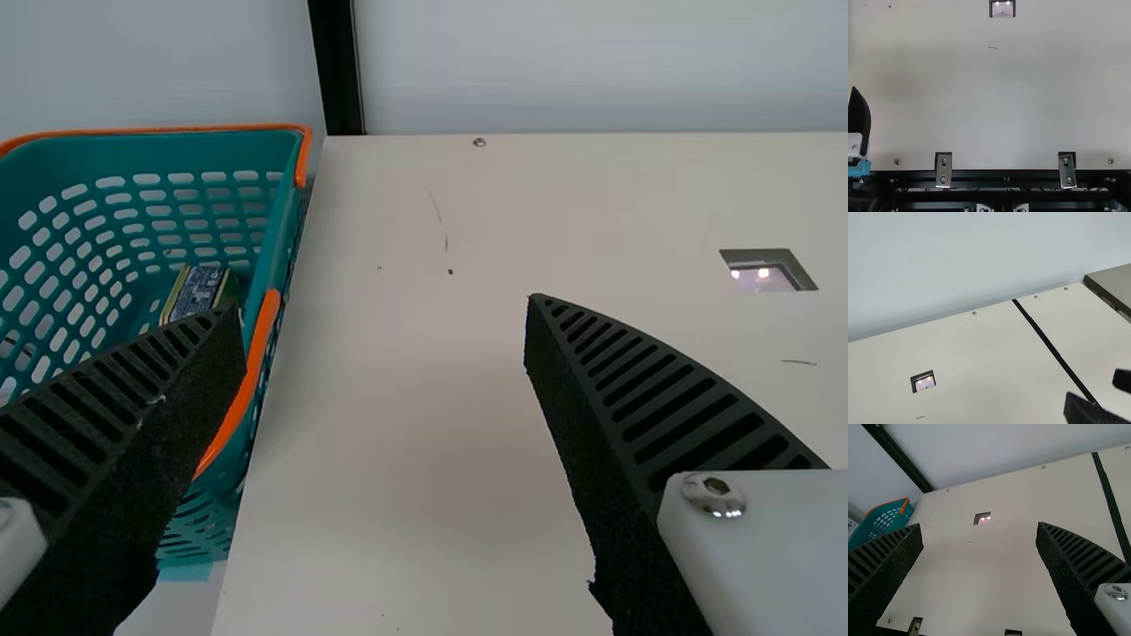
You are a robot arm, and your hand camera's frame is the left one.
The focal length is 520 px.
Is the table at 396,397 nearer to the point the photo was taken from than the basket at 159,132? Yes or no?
yes

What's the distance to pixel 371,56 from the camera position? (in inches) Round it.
23 inches

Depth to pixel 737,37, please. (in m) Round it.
0.56 metres

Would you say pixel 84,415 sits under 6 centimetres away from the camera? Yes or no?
no

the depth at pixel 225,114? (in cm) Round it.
63 centimetres

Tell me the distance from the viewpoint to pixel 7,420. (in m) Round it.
0.08 metres

